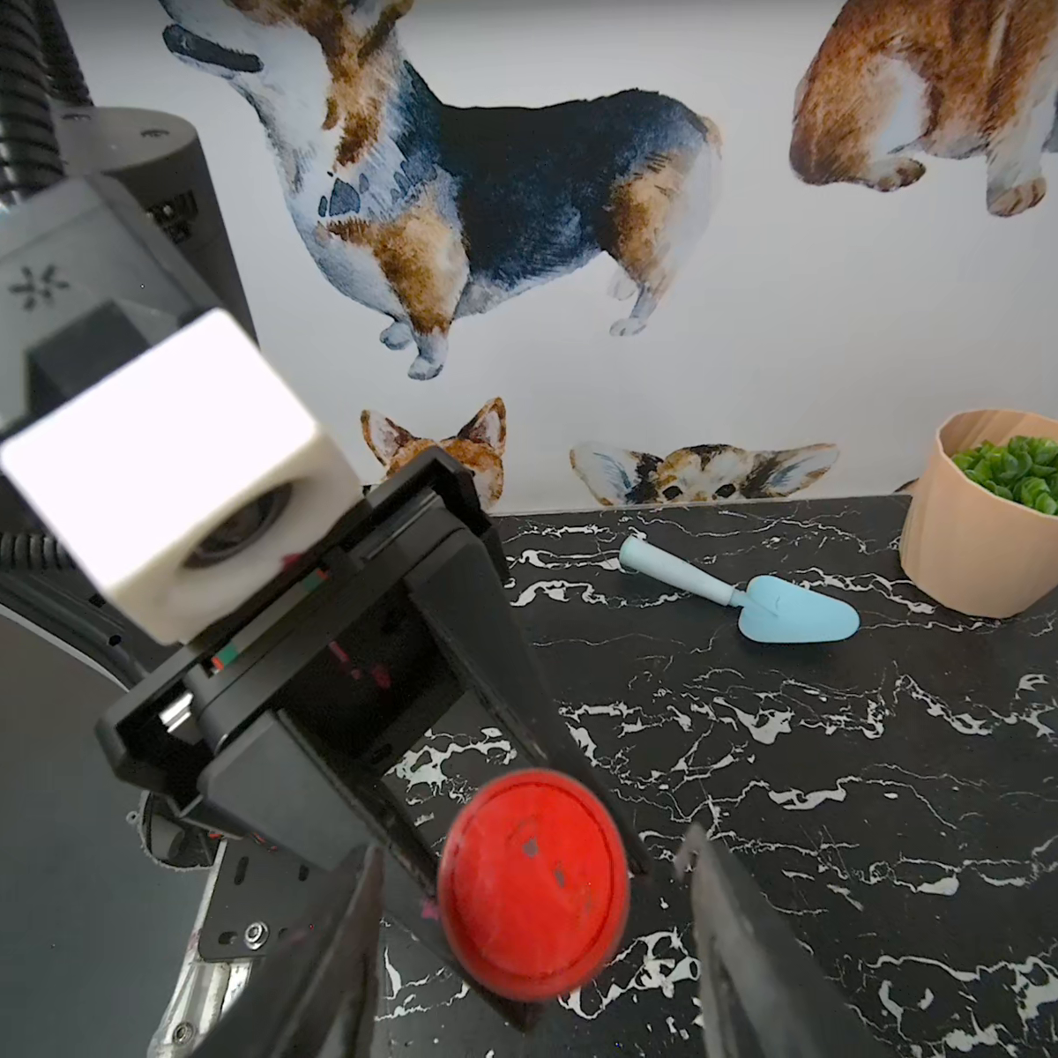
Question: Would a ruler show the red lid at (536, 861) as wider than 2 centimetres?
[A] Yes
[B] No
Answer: A

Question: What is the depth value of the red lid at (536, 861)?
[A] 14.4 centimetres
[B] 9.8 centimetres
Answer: B

